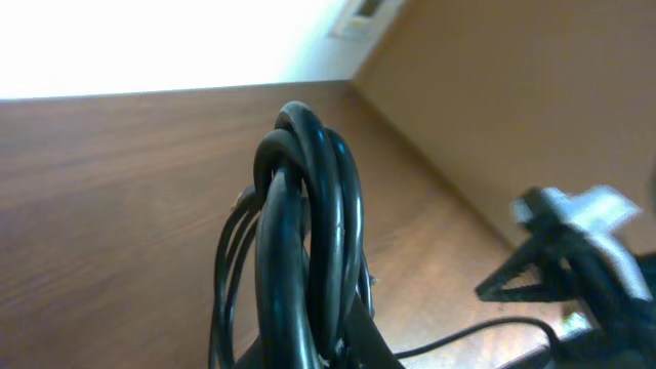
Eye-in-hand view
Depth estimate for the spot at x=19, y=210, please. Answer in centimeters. 32
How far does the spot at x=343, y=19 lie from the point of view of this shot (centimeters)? 73
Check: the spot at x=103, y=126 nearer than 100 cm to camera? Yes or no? Yes.
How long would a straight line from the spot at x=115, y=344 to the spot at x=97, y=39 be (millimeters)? 352
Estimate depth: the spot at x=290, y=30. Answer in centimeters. 64
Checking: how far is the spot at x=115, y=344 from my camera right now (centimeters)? 29
